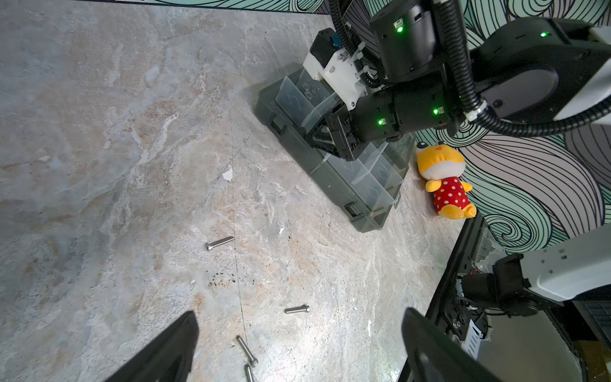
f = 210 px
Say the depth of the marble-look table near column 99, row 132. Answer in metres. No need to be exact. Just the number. 0.26
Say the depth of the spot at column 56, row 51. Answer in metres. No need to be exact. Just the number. 0.27
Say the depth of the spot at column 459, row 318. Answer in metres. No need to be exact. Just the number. 0.43
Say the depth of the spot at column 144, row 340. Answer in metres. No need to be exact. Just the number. 0.22
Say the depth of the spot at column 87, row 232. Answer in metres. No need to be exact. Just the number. 0.23
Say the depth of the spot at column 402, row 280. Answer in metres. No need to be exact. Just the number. 0.41
